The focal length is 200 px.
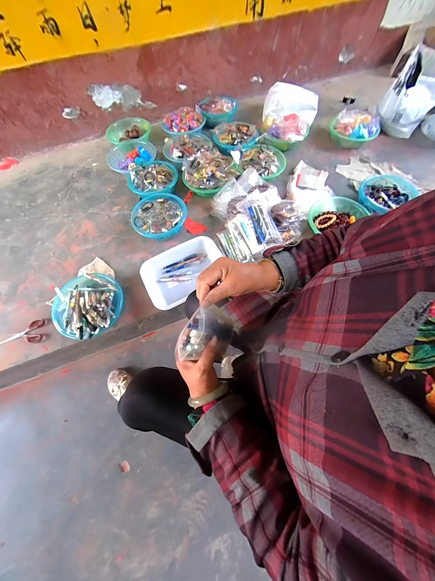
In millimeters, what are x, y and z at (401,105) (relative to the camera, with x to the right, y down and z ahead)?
(944, -949, 1007)

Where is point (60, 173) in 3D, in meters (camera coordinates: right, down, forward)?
(-0.848, -0.634, 1.061)

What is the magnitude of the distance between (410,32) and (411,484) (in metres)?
2.393

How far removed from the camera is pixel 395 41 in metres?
1.301

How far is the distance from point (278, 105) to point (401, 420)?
4.789 ft

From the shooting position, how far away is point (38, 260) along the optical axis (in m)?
0.825

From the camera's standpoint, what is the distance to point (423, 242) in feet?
0.641

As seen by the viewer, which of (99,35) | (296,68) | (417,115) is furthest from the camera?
(296,68)

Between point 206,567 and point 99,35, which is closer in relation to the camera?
point 206,567

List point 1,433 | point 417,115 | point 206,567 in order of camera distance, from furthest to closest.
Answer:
1. point 417,115
2. point 1,433
3. point 206,567

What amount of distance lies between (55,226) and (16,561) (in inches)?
45.48

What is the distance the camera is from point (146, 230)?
80.9cm

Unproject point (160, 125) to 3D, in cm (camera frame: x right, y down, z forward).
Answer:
(-31.2, -90.8, 108.1)

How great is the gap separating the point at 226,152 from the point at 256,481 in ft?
3.929

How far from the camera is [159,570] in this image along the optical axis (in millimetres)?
574

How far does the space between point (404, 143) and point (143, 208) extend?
1429 mm

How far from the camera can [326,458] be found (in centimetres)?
18.6

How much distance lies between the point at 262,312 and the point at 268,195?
0.567 metres

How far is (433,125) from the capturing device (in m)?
1.045

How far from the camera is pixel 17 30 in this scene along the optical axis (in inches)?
32.18

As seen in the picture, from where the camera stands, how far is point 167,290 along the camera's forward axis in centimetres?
74.4

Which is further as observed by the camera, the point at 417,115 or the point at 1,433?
the point at 417,115

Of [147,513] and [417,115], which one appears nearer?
[147,513]
